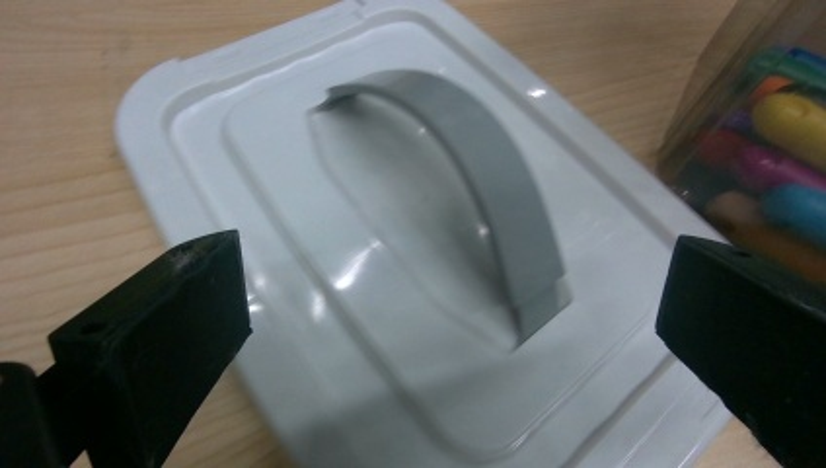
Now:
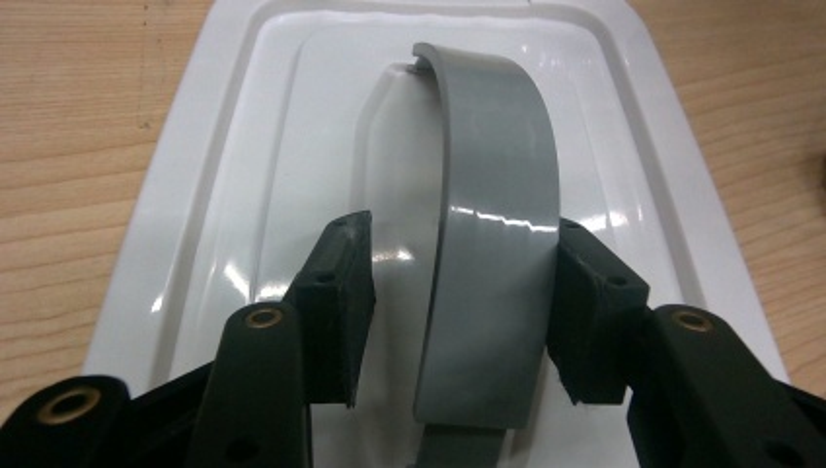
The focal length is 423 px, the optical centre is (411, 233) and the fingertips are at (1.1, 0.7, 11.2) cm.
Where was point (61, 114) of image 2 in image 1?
[37, 149]
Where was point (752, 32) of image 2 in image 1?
[614, 53]
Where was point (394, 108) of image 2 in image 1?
[331, 139]
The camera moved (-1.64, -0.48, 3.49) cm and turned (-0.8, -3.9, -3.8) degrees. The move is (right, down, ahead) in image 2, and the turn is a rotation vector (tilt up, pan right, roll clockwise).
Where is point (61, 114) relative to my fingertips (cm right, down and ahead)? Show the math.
Match in image 1: (37, 149)
Lens distortion: small
Without the rotation = (37, 149) rotated by (0.8, 3.9, 3.8) degrees = (90, 125)
Disparity in x = 90 − 61 = 29 px
Pixels from centre = 90 − 411 = -321 px
Depth = (focal length × move right − pixels from centre × move ahead) ÷ disparity = (423 × (-1.64) − (-321) × 3.49) ÷ 29 = (-693.72 − (-1120.29)) ÷ 29 = 426.57 ÷ 29 = 14.7 cm
Right of the camera ≈ -12.3 cm
Down from the camera ≈ -4.2 cm
From the fingertips = (right, down, depth) − fingertips = (-12.3, -4.2, 14.7) − (1.1, 0.7, 11.2) = (-13.4, -4.9, 3.5) cm
Between the fingers? no
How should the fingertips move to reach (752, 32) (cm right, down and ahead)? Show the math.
Match in image 1: (614, 53)
Lens distortion: small
Without the rotation = (614, 53) rotated by (0.8, 3.9, 3.8) degrees = (664, 55)
Disparity in x = 664 − 752 = -88 px
Pixels from centre = 664 − 411 = 253 px
Depth = (focal length × move right − pixels from centre × move ahead) ÷ disparity = (423 × (-1.64) − 253 × 3.49) ÷ (-88) = (-693.72 − 882.97) ÷ (-88) = -1576.69 ÷ (-88) = 17.9 cm
Right of the camera ≈ 14.6 cm
Down from the camera ≈ -8.6 cm
From the fingertips = (right, down, depth) − fingertips = (14.6, -8.6, 17.9) − (1.1, 0.7, 11.2) = (13.5, -9.3, 6.7) cm
Between the fingers? no
